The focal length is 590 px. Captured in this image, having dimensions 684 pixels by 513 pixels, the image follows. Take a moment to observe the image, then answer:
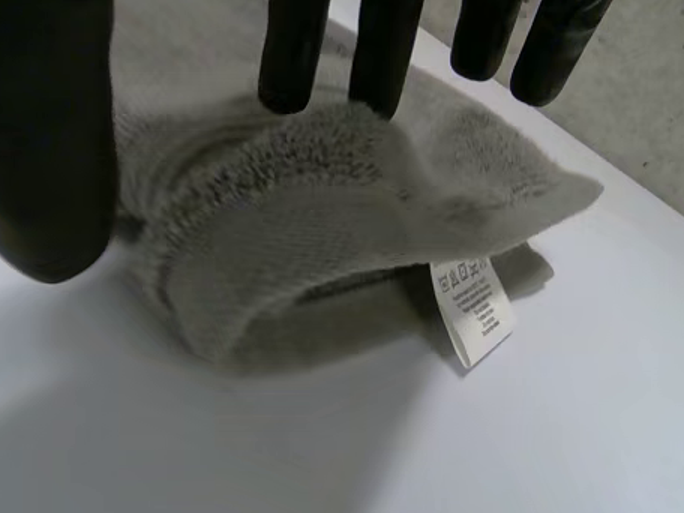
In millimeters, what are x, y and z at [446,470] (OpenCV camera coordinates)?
(47, 97, 277)

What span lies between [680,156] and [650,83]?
0.242 feet

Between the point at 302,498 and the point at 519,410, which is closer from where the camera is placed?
the point at 302,498

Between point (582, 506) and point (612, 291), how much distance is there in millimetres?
185

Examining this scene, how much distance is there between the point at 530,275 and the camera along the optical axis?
400 mm

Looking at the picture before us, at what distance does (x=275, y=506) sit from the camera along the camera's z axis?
0.229 m

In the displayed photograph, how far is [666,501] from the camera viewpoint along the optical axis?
12.56 inches

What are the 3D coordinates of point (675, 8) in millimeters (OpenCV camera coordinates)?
(294, -219, 526)

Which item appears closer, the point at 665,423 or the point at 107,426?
the point at 107,426

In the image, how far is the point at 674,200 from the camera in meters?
0.574

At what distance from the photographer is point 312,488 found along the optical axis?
0.242 meters

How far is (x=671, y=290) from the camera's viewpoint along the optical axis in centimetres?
46.8

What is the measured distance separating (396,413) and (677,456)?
17.7 cm

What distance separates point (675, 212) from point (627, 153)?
7.0cm

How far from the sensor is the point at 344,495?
0.246 meters

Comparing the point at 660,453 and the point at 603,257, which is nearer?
the point at 660,453

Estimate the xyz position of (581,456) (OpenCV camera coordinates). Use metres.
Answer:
(0.122, 0.103, 0.315)

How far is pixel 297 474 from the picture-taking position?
0.796 ft

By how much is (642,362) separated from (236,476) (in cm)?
28.5

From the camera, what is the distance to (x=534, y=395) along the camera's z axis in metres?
0.331

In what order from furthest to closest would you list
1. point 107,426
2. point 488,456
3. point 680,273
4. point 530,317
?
point 680,273 → point 530,317 → point 488,456 → point 107,426

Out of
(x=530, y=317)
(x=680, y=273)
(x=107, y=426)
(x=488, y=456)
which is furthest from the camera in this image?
(x=680, y=273)

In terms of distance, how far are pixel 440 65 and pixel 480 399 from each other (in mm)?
372
